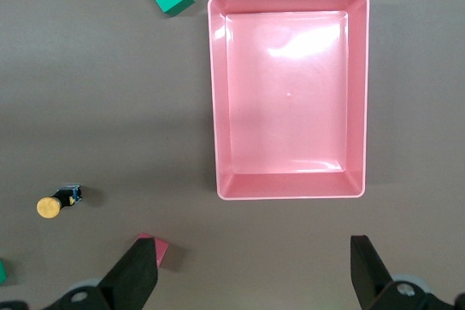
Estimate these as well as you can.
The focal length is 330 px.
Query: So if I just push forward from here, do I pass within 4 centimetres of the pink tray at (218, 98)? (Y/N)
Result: N
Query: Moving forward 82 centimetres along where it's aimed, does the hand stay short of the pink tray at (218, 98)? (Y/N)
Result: N
